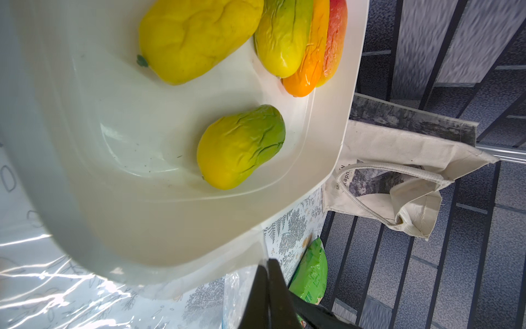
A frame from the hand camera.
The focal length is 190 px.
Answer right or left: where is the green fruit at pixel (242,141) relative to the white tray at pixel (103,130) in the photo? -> Right
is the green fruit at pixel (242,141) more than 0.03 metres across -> Yes
